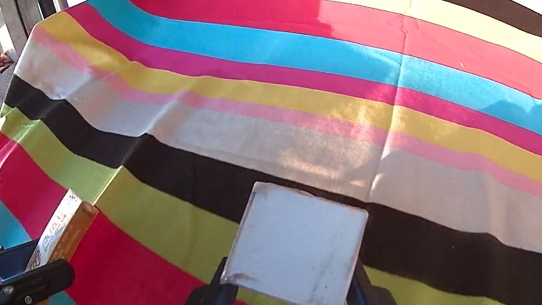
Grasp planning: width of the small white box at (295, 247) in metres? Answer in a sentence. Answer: The true width of the small white box at (295, 247) is 0.044 m.
